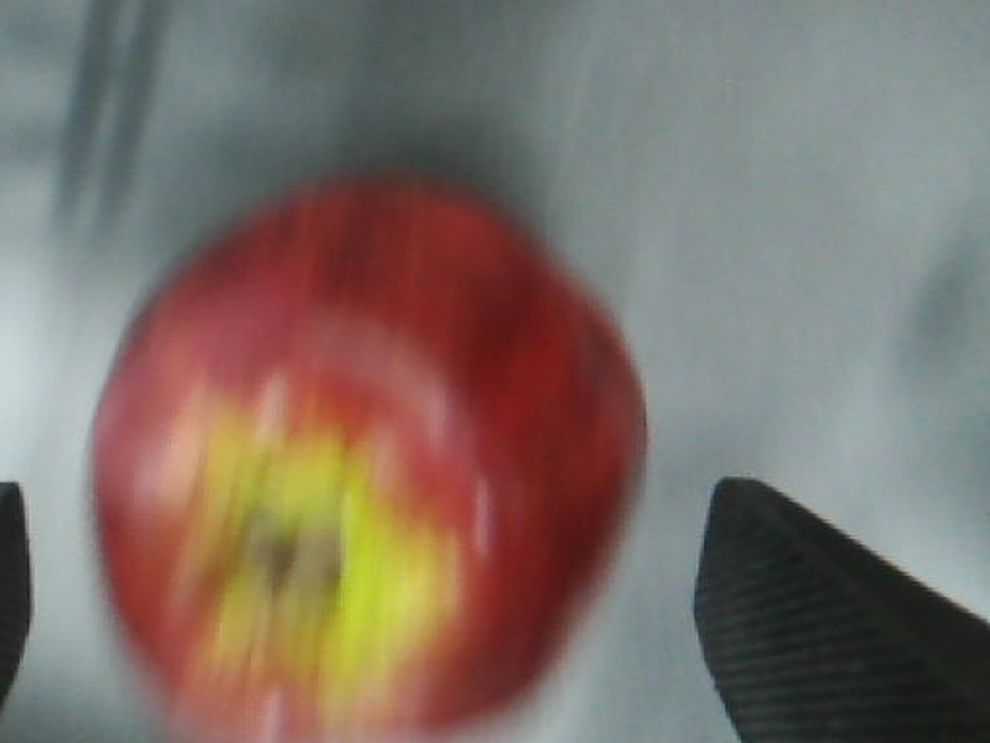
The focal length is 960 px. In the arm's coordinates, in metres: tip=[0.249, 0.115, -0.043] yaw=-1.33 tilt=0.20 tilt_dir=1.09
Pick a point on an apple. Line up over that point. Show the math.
Apple: pixel (370, 434)
Going straight down, the gripper lands at: (369, 554)
Offset right in the picture ≈ 0.000 m
Offset up in the picture ≈ 0.016 m
Picture right, in the arm's axes = (cos(yaw), sin(yaw)) = (cos(-1.33), sin(-1.33)) = (0.238, -0.971)
Picture up, in the arm's axes = (-sin(yaw), cos(yaw)) = (0.971, 0.238)
Move = offset right * picture right + offset up * picture up = 0.000 * (0.238, -0.971) + 0.016 * (0.971, 0.238) = (0.016, 0.004) m
New position = tip + move = (0.249, 0.115) + (0.016, 0.004) = (0.265, 0.119) m
Length of the move = sqrt(0.016^2 + 0.004^2) = 0.016 m
Lined up before the move (within 0.02 m)? 0.016 < 0.02, so yes
